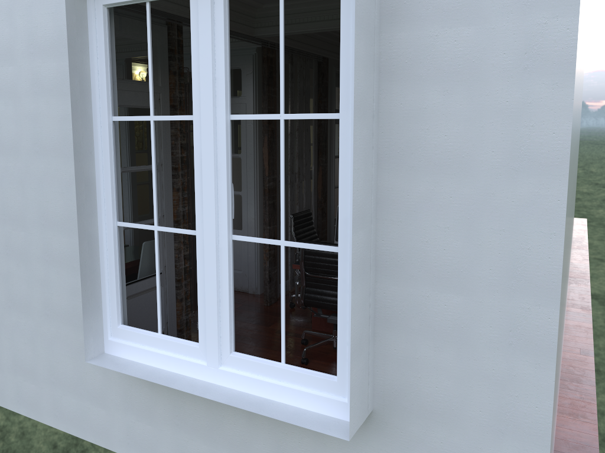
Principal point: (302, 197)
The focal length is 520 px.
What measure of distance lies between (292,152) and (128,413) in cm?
355

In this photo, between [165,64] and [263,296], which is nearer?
[165,64]

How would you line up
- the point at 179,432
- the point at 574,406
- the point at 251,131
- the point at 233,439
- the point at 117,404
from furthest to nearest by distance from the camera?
the point at 251,131 → the point at 574,406 → the point at 117,404 → the point at 179,432 → the point at 233,439

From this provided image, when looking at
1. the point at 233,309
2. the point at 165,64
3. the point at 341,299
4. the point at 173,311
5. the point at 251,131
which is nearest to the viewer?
the point at 341,299

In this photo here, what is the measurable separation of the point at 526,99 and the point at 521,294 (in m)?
0.71

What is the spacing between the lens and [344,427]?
2142mm

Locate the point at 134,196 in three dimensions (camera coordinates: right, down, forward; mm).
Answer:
(-1286, -9, 4002)

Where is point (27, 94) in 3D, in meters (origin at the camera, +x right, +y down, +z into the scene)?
(-1.64, -0.61, 3.12)

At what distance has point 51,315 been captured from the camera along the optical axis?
3.26 meters

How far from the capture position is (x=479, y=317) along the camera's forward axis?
2019 millimetres

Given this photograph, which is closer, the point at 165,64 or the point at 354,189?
the point at 354,189

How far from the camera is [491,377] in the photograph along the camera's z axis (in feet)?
6.64

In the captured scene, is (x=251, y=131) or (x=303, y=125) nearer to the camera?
(x=251, y=131)

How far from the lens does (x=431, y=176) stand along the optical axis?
2044 millimetres

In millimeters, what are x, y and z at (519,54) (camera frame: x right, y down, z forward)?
(767, -505, 1848)

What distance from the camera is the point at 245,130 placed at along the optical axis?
5852mm

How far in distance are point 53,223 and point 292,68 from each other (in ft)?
11.3

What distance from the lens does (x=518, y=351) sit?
6.45 feet

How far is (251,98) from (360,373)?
4137 mm

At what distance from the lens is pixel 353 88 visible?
201cm

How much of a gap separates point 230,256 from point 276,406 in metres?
0.70

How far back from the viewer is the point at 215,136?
7.72 ft

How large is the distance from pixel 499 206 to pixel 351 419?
3.29 feet
